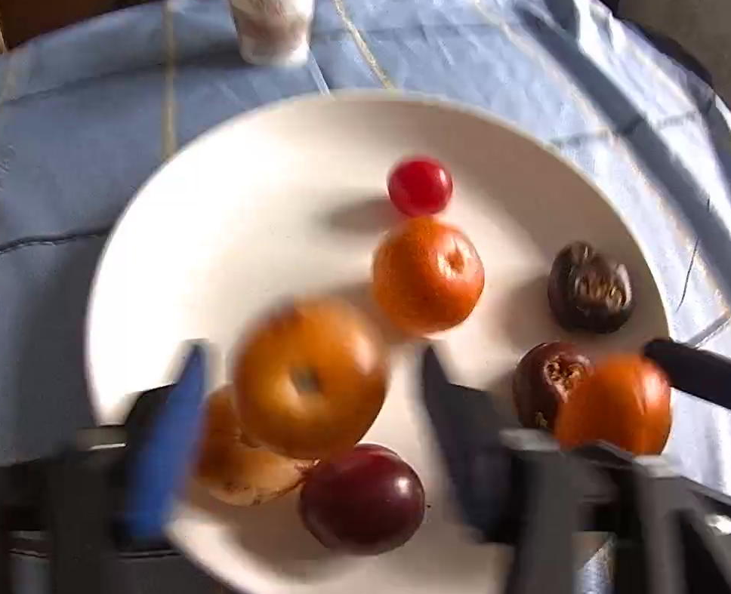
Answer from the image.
**Question:** Report the depth value at the spot at x=139, y=562. Use cm. Number only.
**Answer:** 14.5

**Question:** Okay, the blurred brownish-orange fruit near x=309, y=377 versus the red cherry-like fruit near x=420, y=185: which one's closer to the camera?
**Answer:** blurred brownish-orange fruit

**Question:** What distance separates the tan fruit near x=235, y=463 from the camera, in cm? Number only.
**Answer:** 13.6

**Question:** Give me the depth of the dark plum near x=361, y=499. Use cm. Number only.
**Answer:** 13.1

**Question:** Report the depth value at the paper cup near x=272, y=4. Use cm. Number only.
**Answer:** 26.0

**Question:** How far away from the viewer does the white plate near x=198, y=221 sit, in cm? Number only.
**Answer:** 20.4

**Question:** Tell me the distance from the viewpoint to the spot at x=207, y=27. Use cm. Number only.
**Answer:** 32.9

**Question:** Give the range difference of the spot at x=473, y=354 relative to the spot at x=207, y=561. Use cm. Number only.
**Answer:** 8.1

